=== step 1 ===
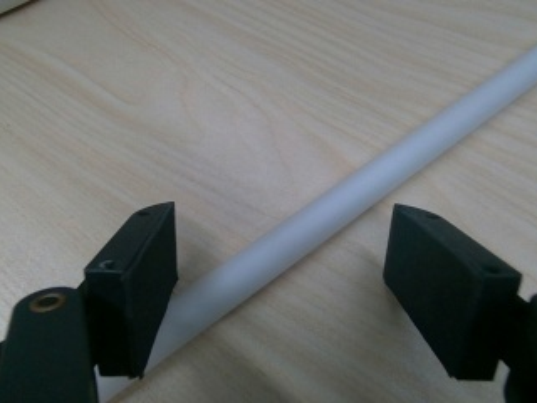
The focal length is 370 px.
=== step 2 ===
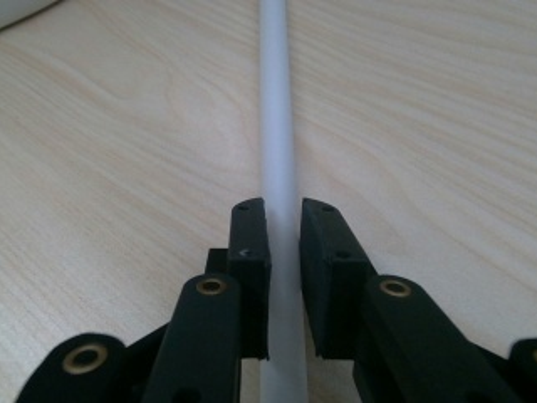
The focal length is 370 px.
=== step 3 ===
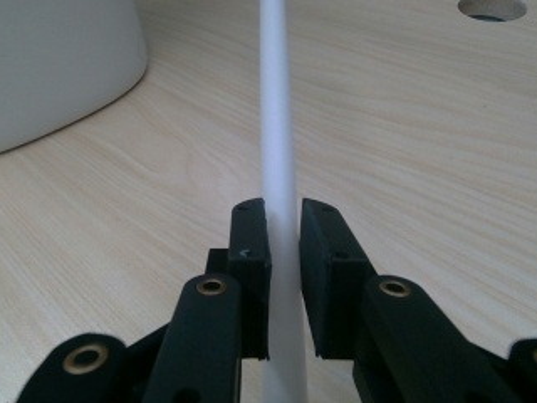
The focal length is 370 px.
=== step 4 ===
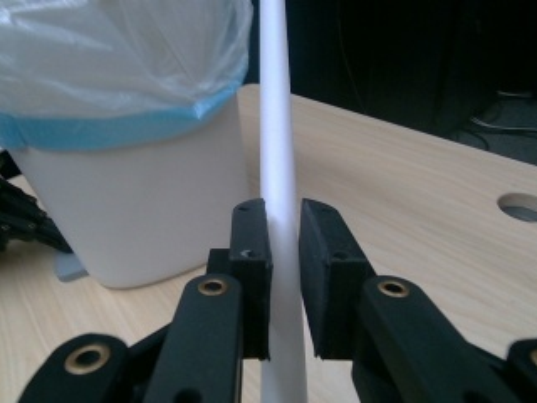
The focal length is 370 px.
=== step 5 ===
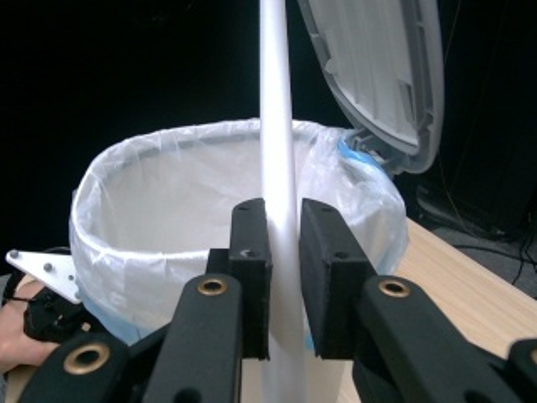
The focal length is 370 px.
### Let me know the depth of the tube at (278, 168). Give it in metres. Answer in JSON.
{"answer_m": 0.114}

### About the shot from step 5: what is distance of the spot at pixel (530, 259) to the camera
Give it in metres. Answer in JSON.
{"answer_m": 1.501}

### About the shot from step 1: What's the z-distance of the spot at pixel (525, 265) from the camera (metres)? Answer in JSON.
{"answer_m": 0.114}

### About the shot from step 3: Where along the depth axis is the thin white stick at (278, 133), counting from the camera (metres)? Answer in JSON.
{"answer_m": 0.120}

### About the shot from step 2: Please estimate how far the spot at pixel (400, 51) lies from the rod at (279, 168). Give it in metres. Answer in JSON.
{"answer_m": 0.100}

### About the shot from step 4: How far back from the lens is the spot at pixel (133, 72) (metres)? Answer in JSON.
{"answer_m": 0.222}

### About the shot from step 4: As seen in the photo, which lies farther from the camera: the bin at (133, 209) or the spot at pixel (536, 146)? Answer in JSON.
{"answer": "spot at pixel (536, 146)"}

